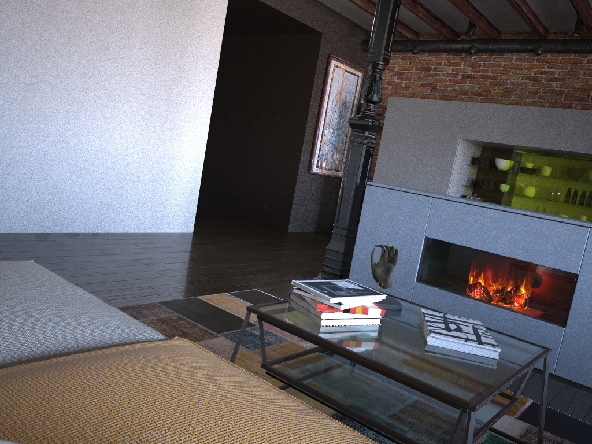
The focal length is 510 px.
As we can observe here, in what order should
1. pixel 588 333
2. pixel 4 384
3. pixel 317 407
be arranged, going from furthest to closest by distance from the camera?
pixel 588 333, pixel 317 407, pixel 4 384

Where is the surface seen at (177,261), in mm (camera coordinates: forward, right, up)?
(3868, -892, -269)

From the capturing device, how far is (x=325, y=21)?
6.05 m

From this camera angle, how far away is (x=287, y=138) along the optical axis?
6.38 meters

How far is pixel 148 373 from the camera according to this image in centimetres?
107

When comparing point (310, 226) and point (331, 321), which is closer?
point (331, 321)

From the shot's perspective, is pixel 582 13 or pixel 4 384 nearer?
pixel 4 384

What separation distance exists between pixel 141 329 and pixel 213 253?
2917mm

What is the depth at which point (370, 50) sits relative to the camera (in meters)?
3.68

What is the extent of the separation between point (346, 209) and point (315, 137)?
2.71 meters

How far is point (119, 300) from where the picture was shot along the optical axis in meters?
2.75

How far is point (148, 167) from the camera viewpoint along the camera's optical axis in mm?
4621

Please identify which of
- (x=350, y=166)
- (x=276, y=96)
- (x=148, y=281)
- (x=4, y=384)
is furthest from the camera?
(x=276, y=96)

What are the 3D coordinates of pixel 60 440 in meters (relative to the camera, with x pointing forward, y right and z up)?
(0.80, -0.37, -0.34)

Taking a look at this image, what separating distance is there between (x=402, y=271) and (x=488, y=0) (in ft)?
10.5

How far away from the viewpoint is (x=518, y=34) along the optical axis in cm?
574

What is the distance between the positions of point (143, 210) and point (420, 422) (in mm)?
3670

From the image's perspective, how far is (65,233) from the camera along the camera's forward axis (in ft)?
13.5

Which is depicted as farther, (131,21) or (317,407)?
(131,21)

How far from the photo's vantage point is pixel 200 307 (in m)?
2.84

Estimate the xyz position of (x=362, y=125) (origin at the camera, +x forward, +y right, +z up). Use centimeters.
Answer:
(368, 48, 72)

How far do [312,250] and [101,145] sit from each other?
2323 mm

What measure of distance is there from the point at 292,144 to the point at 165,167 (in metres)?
2.01
